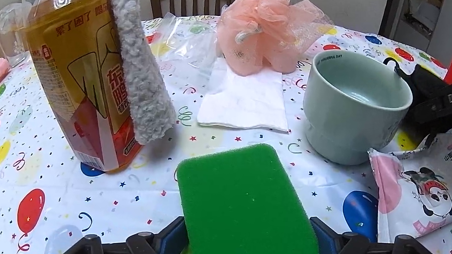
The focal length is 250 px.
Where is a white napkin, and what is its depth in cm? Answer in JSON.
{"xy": [247, 101], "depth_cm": 24.5}
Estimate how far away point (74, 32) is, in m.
0.099
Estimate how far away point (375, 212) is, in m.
0.168
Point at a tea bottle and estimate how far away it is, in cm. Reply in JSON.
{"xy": [76, 75], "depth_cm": 11.7}
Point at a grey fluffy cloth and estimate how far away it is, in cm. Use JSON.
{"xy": [138, 68], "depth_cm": 14.1}
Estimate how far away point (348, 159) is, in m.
0.185
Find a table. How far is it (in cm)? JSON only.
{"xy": [52, 205], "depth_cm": 15.8}
